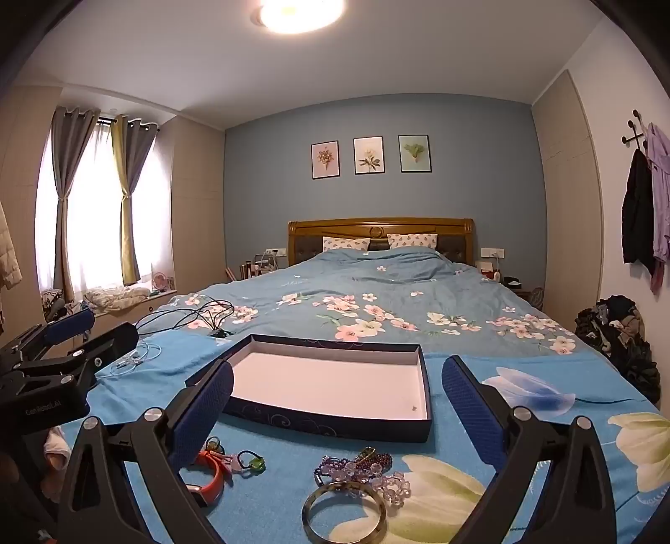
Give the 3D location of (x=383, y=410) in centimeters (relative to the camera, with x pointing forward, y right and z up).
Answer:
(27.8, 5.6, -14.3)

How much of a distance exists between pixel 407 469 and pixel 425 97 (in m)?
2.87

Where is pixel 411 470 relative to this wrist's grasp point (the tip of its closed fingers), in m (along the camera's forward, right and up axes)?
(0.054, 0.066, -0.127)

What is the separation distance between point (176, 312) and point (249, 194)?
7.067ft

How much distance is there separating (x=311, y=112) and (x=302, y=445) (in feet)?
9.70

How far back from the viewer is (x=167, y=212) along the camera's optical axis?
6.873ft

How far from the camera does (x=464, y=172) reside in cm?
202.9

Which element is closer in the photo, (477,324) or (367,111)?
(477,324)

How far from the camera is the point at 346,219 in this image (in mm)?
2451

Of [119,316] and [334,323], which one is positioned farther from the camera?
[119,316]

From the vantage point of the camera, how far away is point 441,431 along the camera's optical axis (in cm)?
23.0

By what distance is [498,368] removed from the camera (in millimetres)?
333

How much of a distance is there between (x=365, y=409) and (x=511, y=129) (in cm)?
286.6

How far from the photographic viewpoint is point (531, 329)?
659mm

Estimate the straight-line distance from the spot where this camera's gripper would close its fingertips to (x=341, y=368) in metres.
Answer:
0.27

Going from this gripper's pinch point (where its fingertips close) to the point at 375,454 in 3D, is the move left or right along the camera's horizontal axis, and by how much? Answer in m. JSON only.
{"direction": "right", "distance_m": 0.035}

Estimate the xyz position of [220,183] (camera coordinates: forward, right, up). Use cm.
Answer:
(273.3, -141.9, 129.7)

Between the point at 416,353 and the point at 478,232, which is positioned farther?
the point at 478,232

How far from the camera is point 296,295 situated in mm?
1062

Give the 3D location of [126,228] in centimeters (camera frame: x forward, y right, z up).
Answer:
(183.8, -204.6, 59.7)

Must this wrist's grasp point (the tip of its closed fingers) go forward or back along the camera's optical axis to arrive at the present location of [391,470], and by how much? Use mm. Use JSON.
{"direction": "forward", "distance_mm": 58}

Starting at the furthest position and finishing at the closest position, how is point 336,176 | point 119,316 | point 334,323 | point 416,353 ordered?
point 336,176 > point 119,316 > point 334,323 > point 416,353

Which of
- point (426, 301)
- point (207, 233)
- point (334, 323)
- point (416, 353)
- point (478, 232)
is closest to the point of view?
point (416, 353)

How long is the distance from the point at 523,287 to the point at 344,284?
2000 mm

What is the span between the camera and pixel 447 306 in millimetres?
1017

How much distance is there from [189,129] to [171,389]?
9.659 feet

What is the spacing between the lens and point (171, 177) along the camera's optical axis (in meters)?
2.02
